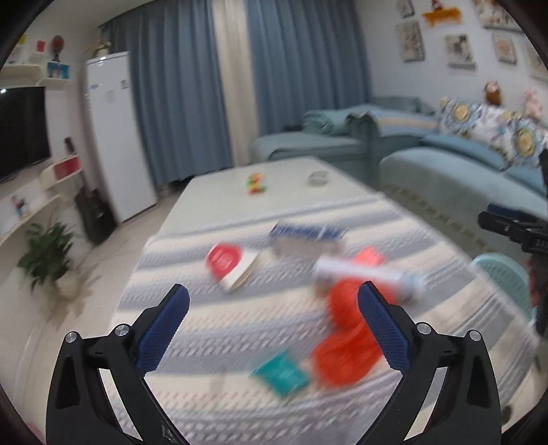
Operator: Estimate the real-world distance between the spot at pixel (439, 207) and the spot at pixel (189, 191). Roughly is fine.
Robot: ~119 cm.
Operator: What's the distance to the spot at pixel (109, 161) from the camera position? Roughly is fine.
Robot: ~141 cm.
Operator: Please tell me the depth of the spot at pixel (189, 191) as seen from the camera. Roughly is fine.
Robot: ~88 cm.
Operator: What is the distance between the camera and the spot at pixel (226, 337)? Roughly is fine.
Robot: ~26 cm.
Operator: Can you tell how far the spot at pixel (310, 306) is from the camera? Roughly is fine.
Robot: ~30 cm.
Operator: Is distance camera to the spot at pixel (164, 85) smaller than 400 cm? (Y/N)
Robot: Y.
